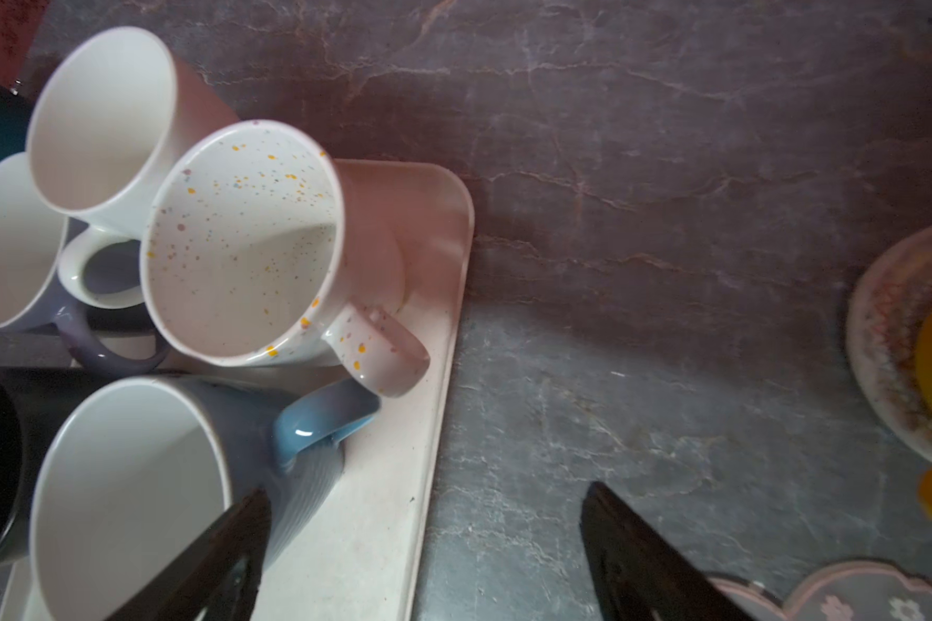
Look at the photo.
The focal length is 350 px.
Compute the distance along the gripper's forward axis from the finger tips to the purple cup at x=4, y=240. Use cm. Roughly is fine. around 13 cm
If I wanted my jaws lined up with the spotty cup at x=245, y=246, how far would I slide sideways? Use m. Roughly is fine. 0.09 m to the left
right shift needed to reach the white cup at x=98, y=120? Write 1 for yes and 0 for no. 0
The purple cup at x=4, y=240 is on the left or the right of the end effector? left
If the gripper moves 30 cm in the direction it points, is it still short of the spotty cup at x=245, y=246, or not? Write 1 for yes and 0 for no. 0
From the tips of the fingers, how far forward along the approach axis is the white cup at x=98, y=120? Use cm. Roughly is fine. around 13 cm
